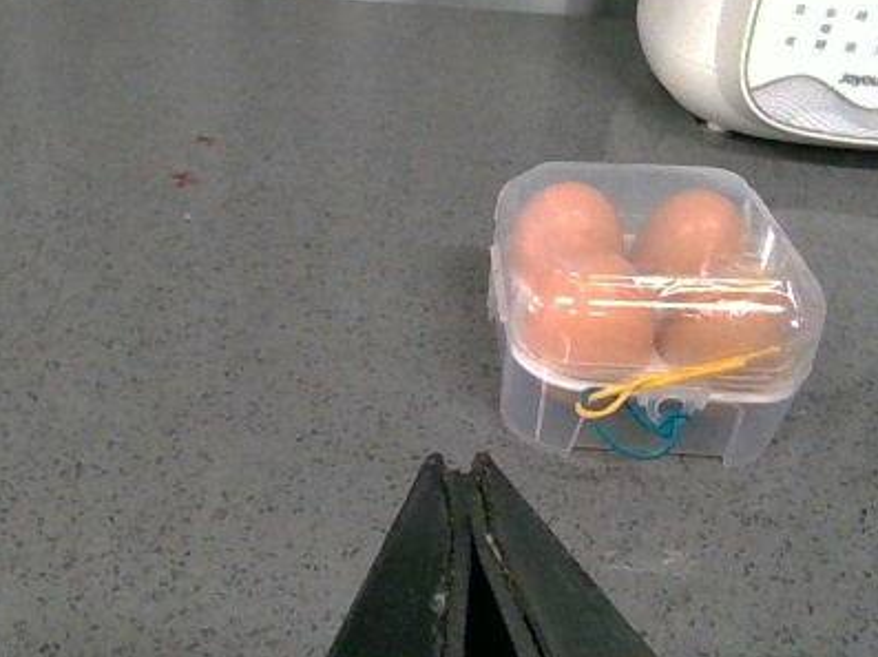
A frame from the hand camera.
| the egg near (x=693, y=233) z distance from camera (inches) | 12.4 |
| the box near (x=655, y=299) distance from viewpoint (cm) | 27.4 |
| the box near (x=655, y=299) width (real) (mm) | 103 |
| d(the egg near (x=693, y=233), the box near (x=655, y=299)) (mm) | 54 |
